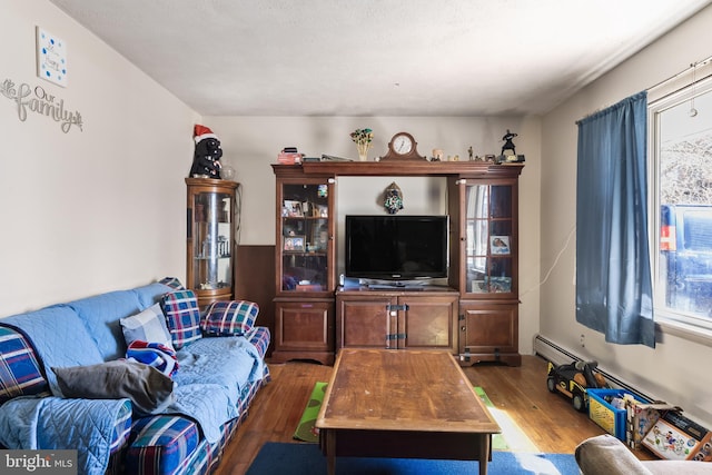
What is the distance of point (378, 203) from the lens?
3883mm

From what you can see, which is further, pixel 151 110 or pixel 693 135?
pixel 151 110

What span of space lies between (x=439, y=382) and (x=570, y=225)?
2141mm

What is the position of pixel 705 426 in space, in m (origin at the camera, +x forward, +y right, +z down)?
(1.96, 1.86, 1.01)

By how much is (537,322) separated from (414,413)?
2776 mm

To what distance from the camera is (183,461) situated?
1444 mm

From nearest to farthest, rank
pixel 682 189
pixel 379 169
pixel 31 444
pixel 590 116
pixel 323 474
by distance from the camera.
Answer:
pixel 31 444
pixel 323 474
pixel 682 189
pixel 590 116
pixel 379 169

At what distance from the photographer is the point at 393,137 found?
3.62m

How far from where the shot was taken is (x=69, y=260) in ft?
7.00

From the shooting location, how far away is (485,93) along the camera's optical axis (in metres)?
3.26

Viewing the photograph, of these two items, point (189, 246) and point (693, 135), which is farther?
point (189, 246)

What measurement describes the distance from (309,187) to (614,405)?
2.90 metres

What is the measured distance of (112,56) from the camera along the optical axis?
8.25 ft

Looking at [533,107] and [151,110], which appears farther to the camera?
[533,107]

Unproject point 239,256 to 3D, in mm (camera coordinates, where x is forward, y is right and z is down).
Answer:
(3883, -1222, 199)

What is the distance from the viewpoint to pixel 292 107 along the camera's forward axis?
3639 mm

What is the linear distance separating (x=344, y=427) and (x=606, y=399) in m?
1.96

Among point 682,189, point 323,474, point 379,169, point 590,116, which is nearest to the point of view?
point 323,474

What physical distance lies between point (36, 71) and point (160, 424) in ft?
6.14

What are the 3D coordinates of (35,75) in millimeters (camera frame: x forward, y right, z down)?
(1899, -1650, -835)

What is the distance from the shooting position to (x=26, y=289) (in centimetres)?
186

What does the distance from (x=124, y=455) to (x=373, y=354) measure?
4.80ft

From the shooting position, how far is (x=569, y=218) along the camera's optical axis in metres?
3.31
